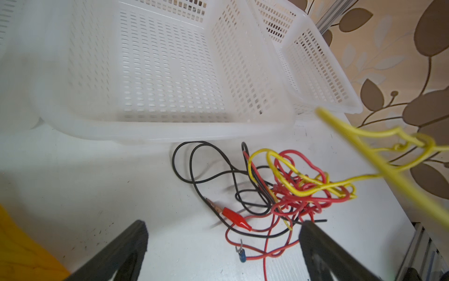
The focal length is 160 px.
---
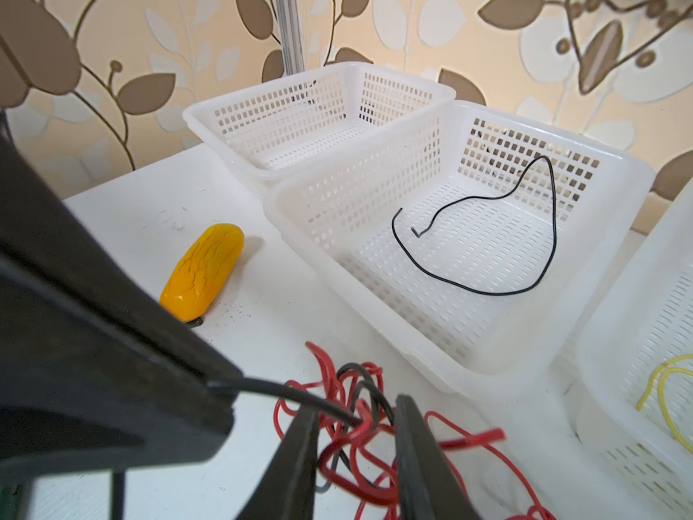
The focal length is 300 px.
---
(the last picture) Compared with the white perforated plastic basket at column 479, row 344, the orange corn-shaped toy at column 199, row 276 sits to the left in the photo.
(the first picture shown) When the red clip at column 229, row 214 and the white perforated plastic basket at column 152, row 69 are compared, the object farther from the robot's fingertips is the white perforated plastic basket.
